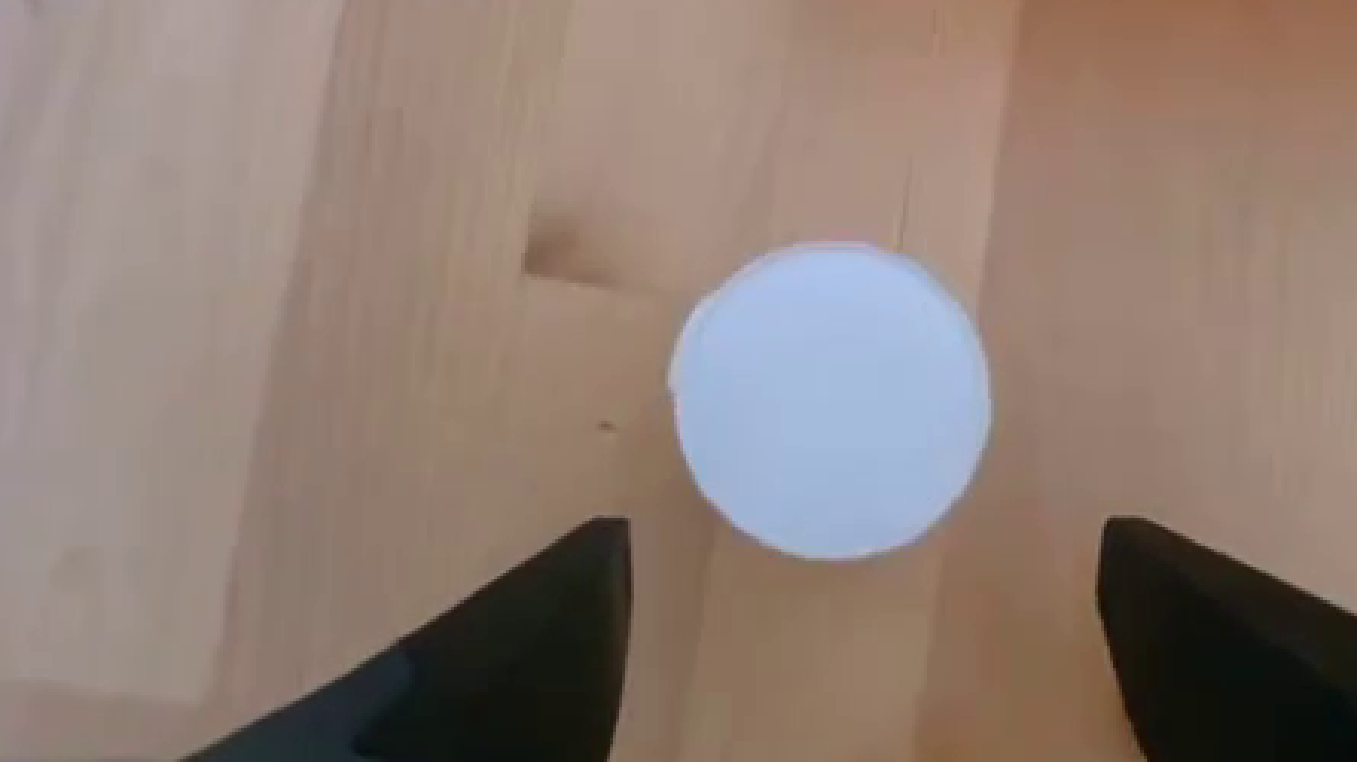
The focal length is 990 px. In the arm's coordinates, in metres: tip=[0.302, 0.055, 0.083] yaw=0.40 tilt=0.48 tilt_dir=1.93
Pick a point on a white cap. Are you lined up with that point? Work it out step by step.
White cap: pixel (830, 376)
Going straight down, the gripper lands at: (865, 572)
Error right in the image: about -0.004 m
Error up in the image: about 0.024 m
Image right, in the arm's axes = (cos(yaw), sin(yaw)) = (cos(0.40), sin(0.40)) = (0.921, 0.389)
Image up, in the arm's axes = (-sin(yaw), cos(yaw)) = (-0.389, 0.921)
Move = error right * image right + error up * image up = -0.004 * (0.921, 0.389) + 0.024 * (-0.389, 0.921) = (-0.013, 0.021) m
Goal = tip + move = (0.302, 0.055) + (-0.013, 0.021) = (0.289, 0.076) m
Distance to move = sqrt((-0.013)^2 + 0.021^2) = 0.025 m
Lined up (within 0.02 m)? 0.025 >= 0.02, so no
